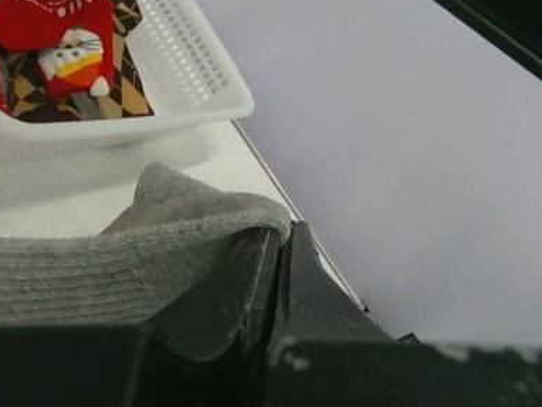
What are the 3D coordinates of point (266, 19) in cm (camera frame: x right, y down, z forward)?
(-0.7, -27.4, 81.6)

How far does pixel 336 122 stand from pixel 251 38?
18.2cm

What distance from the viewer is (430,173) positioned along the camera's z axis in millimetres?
777

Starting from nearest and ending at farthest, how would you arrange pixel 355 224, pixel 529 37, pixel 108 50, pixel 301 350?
pixel 301 350, pixel 529 37, pixel 108 50, pixel 355 224

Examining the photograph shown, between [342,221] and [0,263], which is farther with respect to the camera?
[342,221]

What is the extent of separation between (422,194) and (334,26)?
0.272m

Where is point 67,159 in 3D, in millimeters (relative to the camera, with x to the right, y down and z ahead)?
(-190, -42, 530)

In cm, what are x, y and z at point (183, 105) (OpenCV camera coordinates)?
(-10.4, -11.8, 67.0)

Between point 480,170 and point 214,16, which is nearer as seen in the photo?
point 480,170

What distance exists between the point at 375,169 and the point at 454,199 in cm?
12.0

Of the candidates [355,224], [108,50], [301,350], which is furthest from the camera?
[355,224]

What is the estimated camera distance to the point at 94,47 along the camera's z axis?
1.731 feet

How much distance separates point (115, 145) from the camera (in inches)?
23.09

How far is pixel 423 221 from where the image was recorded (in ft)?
2.625

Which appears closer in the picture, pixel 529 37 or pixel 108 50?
pixel 529 37

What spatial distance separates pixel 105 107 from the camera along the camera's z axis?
0.554 m

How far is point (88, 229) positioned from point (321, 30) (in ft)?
1.489

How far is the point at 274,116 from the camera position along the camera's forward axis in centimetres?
85.2

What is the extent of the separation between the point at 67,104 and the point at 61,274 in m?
0.453

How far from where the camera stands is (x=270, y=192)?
776 mm

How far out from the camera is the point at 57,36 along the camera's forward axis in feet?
1.742

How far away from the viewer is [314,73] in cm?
80.7

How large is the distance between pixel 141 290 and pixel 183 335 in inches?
2.34
